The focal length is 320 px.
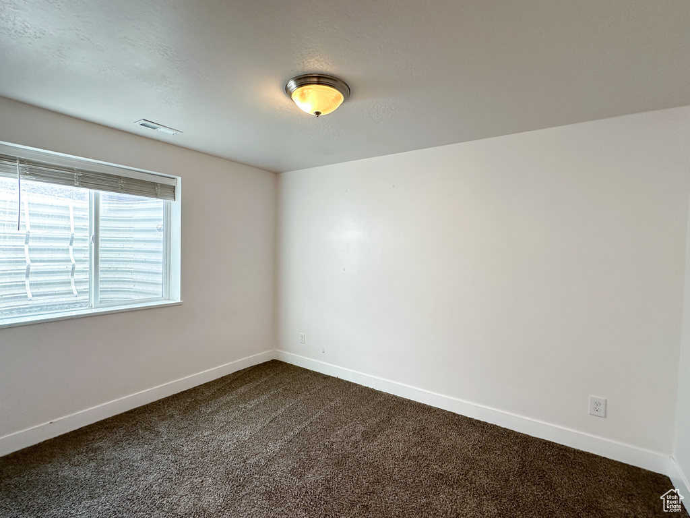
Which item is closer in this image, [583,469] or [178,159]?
[583,469]

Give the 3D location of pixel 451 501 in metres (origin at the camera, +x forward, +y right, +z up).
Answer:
(1.75, 0.59, -1.34)

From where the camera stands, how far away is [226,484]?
6.08ft

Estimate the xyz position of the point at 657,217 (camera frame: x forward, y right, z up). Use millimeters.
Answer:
(2016, 1989, 264)

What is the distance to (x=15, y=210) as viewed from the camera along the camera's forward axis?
2.25 meters

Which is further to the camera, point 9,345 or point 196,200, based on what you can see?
point 196,200

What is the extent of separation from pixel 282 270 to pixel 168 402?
1792 millimetres

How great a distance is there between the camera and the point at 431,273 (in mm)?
2873

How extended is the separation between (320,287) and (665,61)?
3053 mm

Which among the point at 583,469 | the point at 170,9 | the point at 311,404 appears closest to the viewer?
the point at 170,9

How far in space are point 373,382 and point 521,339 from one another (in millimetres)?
1468

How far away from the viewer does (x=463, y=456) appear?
7.02 feet

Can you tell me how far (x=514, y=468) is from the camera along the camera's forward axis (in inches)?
79.5

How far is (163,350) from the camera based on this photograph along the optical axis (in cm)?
294

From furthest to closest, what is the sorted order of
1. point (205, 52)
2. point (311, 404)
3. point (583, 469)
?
point (311, 404) → point (583, 469) → point (205, 52)

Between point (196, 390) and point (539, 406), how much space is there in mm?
3014

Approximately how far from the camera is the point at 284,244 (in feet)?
12.9

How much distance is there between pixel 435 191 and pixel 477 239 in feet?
1.87

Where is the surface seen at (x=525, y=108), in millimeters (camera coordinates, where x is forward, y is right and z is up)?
(2039, 1166, 966)

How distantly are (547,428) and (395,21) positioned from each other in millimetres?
2777

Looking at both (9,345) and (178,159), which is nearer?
(9,345)

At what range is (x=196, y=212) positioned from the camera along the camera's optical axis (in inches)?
125

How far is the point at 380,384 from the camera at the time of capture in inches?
125
